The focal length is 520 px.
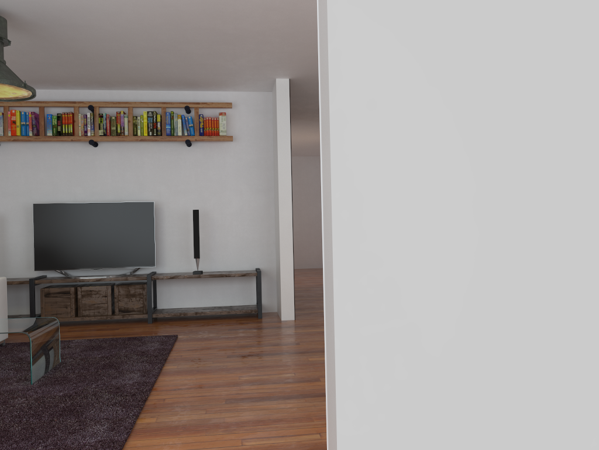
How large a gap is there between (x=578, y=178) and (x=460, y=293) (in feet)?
1.06

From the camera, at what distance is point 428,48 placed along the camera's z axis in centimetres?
96

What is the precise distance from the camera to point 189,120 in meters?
5.65

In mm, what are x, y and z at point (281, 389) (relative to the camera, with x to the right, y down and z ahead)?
(-107, 992, 3124)

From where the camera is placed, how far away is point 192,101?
19.0ft

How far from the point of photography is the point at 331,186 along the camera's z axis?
939 mm

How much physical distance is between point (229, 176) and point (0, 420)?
3.62m

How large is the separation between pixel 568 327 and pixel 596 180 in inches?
11.4

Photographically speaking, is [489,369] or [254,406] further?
[254,406]

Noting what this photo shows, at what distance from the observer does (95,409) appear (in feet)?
9.20

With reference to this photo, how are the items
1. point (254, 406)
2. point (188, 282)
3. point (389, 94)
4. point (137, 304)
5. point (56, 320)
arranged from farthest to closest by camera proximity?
point (188, 282)
point (137, 304)
point (56, 320)
point (254, 406)
point (389, 94)

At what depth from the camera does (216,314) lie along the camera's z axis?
549 cm

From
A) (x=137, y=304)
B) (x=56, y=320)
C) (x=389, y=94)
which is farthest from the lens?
(x=137, y=304)

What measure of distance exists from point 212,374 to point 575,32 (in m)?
3.04

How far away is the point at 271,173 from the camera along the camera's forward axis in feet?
19.4

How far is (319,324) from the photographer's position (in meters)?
5.11

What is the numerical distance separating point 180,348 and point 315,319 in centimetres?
163

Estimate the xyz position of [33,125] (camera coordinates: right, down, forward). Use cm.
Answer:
(-277, -104, 540)

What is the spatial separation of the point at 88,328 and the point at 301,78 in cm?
333

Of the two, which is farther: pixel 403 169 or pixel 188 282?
pixel 188 282

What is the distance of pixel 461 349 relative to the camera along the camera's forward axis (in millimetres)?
970

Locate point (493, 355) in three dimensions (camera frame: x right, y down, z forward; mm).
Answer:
(367, 246, 978)
